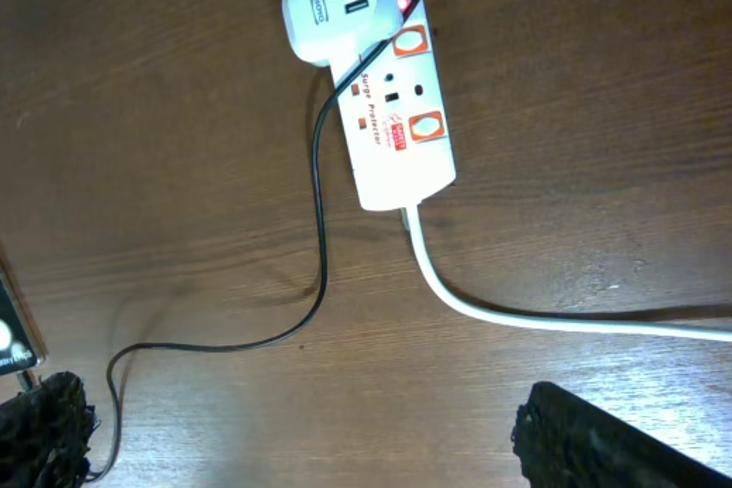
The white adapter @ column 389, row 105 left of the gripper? No
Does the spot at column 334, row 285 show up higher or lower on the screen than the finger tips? Higher
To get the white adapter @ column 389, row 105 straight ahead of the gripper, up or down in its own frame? Up
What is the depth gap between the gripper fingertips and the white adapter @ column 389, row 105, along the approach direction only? Approximately 9.2 inches
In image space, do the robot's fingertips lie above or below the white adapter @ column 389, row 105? Below
